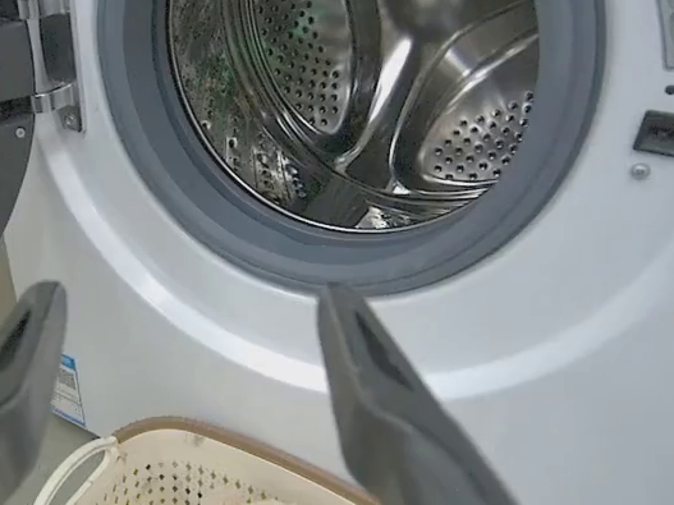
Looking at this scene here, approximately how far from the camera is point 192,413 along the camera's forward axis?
0.600 m

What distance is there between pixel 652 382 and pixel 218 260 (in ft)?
1.015

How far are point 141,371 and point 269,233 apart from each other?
8.24 inches

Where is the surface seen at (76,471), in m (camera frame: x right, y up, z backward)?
(-0.235, -0.202, -0.533)

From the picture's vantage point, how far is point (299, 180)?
83.8 centimetres

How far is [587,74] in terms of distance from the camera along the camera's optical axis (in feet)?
1.211

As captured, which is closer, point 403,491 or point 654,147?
point 403,491

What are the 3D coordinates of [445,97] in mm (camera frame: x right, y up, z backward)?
(122, 181, -789)

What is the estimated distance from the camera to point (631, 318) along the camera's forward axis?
406mm

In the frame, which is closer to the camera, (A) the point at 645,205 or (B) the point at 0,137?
(A) the point at 645,205

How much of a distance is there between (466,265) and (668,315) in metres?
0.113

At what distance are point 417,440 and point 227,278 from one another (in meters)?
0.460

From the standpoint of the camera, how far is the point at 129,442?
559 mm

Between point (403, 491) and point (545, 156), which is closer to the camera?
point (403, 491)

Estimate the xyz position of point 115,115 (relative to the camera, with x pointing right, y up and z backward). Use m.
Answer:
(-0.180, 0.114, -0.495)

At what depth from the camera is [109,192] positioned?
0.535m

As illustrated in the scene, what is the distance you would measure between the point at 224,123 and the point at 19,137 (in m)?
0.353

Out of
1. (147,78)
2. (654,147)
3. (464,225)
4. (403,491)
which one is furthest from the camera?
(147,78)

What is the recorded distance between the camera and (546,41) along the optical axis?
1.206 ft

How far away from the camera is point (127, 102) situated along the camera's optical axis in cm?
48.7

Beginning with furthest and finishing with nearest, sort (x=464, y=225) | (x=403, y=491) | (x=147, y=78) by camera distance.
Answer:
(x=147, y=78), (x=464, y=225), (x=403, y=491)

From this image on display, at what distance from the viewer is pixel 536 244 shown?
42.5cm

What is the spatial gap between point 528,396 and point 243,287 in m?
0.225
